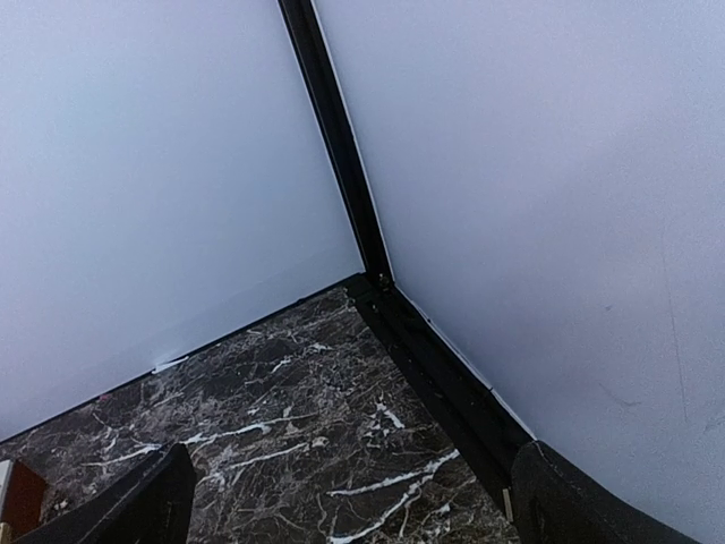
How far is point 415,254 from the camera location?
44.1 cm

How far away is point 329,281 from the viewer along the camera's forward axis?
573 mm

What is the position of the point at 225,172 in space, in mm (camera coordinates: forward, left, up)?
(448, 154, 122)

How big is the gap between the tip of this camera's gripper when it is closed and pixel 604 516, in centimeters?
6.3

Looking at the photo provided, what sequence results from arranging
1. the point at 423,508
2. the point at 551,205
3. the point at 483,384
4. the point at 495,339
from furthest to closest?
the point at 483,384, the point at 495,339, the point at 423,508, the point at 551,205

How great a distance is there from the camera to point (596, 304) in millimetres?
184

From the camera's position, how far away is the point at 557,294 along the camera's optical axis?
0.712 feet

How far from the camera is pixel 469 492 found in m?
0.265

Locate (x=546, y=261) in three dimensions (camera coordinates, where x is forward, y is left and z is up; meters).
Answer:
(0.216, -0.118, 0.007)

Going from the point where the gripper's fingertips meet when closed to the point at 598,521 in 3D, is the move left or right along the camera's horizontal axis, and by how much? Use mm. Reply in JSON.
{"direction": "right", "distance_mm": 47}

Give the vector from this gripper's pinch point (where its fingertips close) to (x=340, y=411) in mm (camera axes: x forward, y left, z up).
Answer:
(275, 12, -86)

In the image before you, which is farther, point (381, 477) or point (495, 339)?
point (495, 339)

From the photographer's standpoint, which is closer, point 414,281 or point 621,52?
point 621,52

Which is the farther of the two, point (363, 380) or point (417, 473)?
point (363, 380)

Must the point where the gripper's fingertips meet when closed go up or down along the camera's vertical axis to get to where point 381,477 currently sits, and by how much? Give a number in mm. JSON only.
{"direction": "down", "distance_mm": 122}

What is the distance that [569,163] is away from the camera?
6.45 inches

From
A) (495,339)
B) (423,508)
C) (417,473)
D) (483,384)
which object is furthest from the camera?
(483,384)

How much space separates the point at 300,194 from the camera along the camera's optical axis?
0.497 meters

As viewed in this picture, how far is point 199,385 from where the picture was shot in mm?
448

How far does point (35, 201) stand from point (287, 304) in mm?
379

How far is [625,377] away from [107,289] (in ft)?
1.812

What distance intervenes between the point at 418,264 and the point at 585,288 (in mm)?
263

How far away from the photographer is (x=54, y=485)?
35.2 cm

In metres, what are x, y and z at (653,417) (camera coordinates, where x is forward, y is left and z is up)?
(0.158, -0.165, -0.079)

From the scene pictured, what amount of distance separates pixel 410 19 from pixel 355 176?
26.8 cm

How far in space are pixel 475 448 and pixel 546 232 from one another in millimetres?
198

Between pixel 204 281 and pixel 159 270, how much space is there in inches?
2.53
